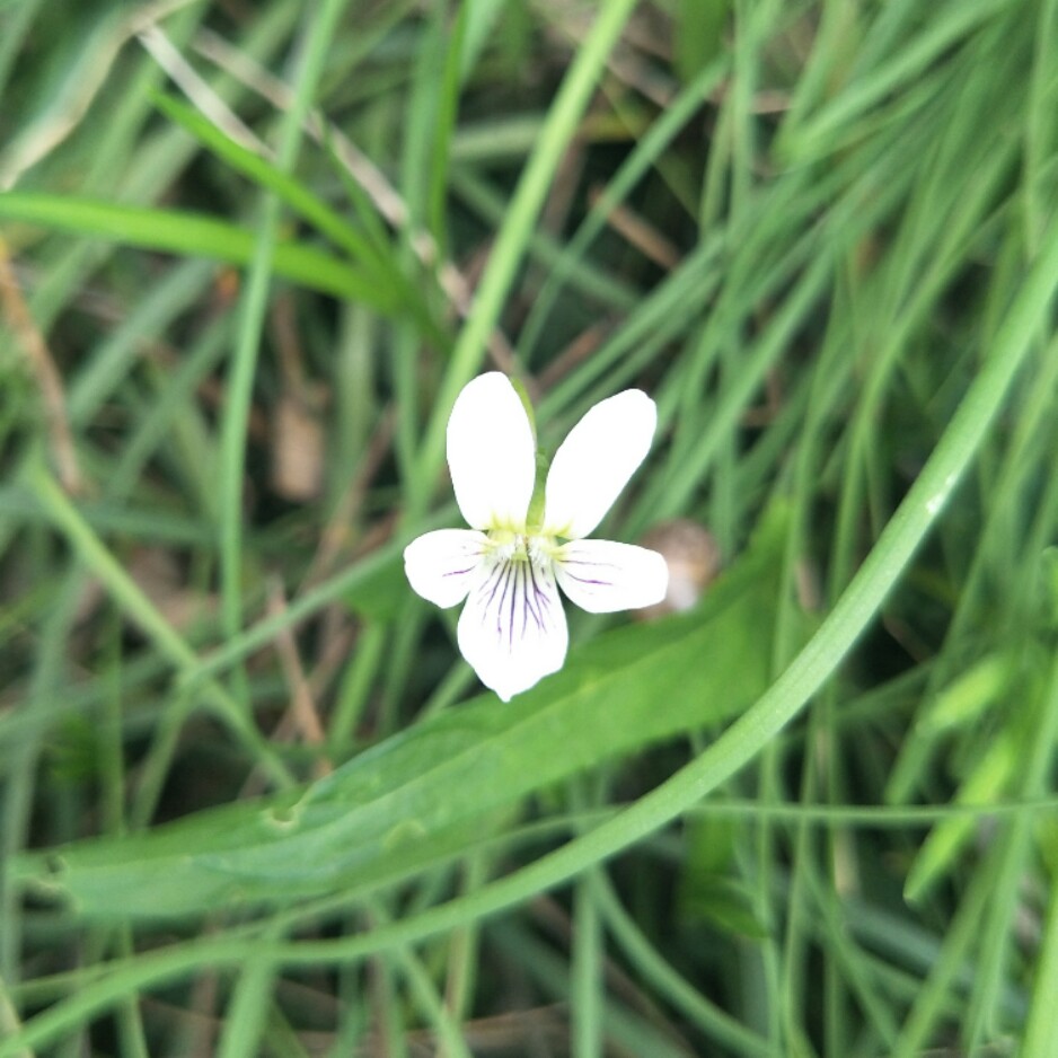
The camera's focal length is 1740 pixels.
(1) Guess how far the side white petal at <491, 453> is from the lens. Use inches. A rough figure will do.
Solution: 4
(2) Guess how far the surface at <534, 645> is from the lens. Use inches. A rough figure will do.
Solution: 4
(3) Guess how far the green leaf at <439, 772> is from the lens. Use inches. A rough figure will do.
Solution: 4
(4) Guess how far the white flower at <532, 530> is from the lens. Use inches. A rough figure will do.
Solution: 4
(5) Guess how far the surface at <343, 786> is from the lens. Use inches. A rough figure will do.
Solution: 4
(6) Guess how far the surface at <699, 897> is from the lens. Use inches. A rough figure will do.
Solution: 5
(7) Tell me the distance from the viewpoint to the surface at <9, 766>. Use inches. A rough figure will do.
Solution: 6
